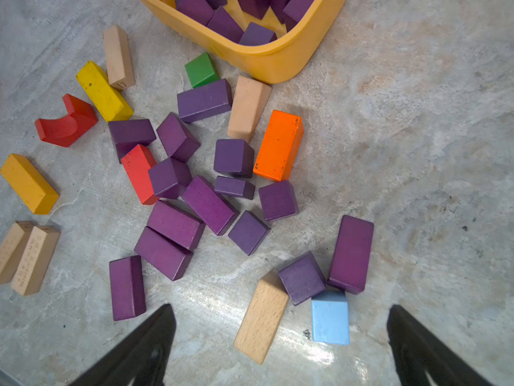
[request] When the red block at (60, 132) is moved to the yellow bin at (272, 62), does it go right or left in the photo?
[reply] right
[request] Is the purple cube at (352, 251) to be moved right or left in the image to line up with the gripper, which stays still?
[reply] left
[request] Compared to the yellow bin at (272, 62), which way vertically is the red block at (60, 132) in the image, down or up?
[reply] down
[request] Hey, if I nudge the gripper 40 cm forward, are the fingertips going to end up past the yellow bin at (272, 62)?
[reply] Yes.
